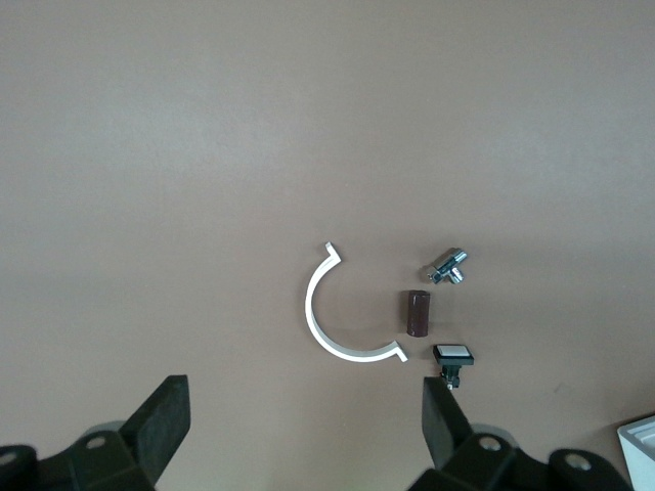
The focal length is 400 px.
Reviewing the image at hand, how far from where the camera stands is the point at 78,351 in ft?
1.895

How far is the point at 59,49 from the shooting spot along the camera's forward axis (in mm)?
508

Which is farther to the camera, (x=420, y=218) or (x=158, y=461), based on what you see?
(x=420, y=218)

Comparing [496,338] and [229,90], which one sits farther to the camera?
[496,338]

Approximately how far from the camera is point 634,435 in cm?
58.0

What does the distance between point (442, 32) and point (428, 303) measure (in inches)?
14.07

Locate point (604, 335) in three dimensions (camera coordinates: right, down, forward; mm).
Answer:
(405, 126, 581)

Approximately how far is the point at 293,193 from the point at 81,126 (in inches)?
11.63

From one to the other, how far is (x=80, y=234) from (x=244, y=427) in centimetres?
36.7

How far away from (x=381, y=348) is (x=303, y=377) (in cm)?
12.3

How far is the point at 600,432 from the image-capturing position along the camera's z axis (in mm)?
608

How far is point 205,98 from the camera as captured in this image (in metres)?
0.520

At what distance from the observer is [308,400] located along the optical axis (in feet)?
1.948

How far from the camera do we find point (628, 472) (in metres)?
0.620

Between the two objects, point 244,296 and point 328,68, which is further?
point 244,296

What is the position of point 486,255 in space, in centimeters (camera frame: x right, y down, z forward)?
(22.0, 0.7, 55.9)

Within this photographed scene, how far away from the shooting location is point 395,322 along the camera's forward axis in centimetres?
57.4

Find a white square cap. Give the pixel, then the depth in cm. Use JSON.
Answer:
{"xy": [454, 353], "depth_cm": 55.9}
